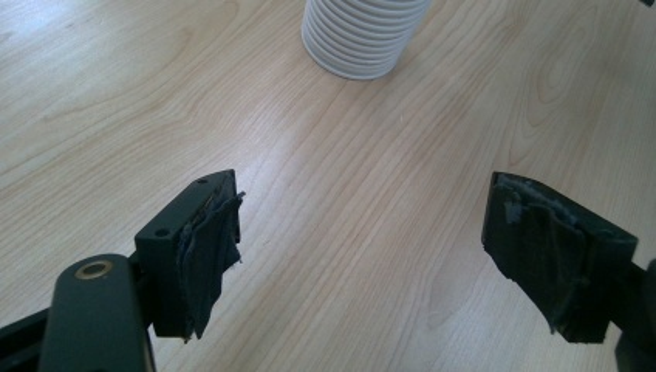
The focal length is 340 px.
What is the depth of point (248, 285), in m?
0.163
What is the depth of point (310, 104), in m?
0.214
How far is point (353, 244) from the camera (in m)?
0.184
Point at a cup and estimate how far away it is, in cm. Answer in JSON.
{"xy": [356, 31], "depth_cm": 19.6}
